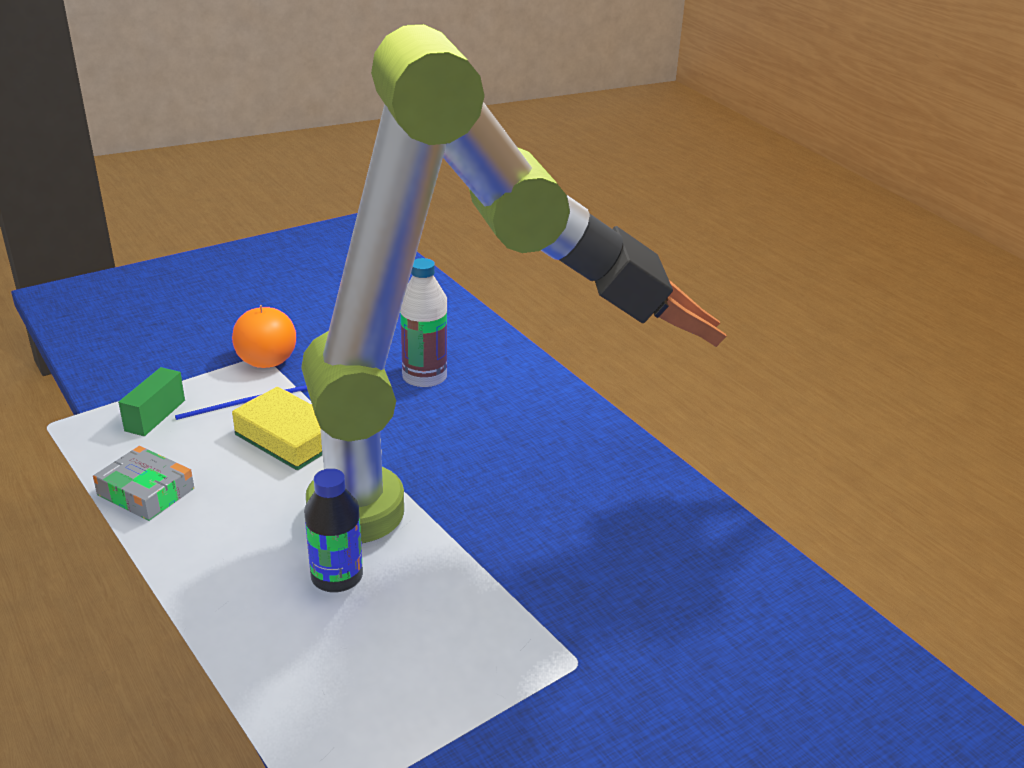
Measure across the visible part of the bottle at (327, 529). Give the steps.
True span ≈ 5.3 cm
Edge pixels: (306, 532), (359, 527)
Span in pixels = sqrt((359 - 306)^2 + (532 - 527)^2) = 53 px
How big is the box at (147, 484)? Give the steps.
True span ≈ 9.1 cm
Edge pixels: (108, 465), (178, 499)
Span in pixels = sqrt((178 - 108)^2 + (499 - 465)^2) = 78 px
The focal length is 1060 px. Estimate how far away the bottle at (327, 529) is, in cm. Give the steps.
Depth = focal length * true span / span in pixels = 1060 * 5.3 / 53 = 106.0 cm
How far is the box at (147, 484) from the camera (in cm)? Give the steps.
Depth = focal length * true span / span in pixels = 1060 * 9.1 / 78 = 123.7 cm
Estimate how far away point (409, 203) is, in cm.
97.1
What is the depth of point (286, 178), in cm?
416.8
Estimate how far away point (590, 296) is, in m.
3.424
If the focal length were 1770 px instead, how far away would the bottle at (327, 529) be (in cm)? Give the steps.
Depth = focal length * true span / span in pixels = 1770 * 5.3 / 53 = 177.0 cm
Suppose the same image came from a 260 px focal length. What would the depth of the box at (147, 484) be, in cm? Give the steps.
Depth = focal length * true span / span in pixels = 260 * 9.1 / 78 = 30.3 cm
